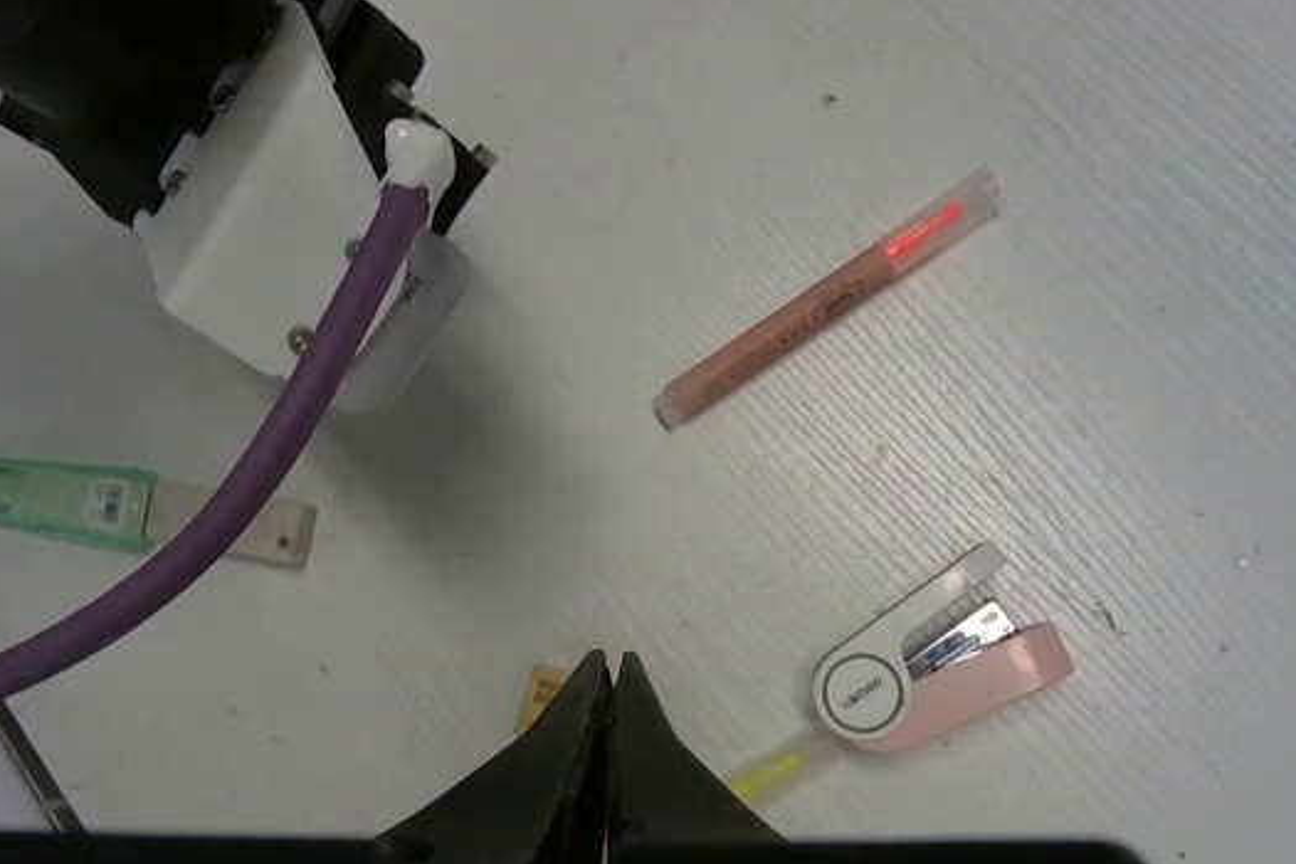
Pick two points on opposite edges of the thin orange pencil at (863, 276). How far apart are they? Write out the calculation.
Actual size ≈ 12.1 cm
Opposite edges: (659, 418), (996, 185)
Size in the image = √((996 - 659)² + (418 - 185)²) = 410 px
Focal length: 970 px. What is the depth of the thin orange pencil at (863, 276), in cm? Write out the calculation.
Depth = focal length · actual size / size in the image = 970 · 12.1 / 410 = 28.6 cm
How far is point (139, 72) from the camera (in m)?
0.20
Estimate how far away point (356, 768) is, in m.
0.31
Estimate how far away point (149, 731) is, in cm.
32.3
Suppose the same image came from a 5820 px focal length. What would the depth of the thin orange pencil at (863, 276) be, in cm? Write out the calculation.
Depth = focal length · actual size / size in the image = 5820 · 12.1 / 410 = 171.8 cm
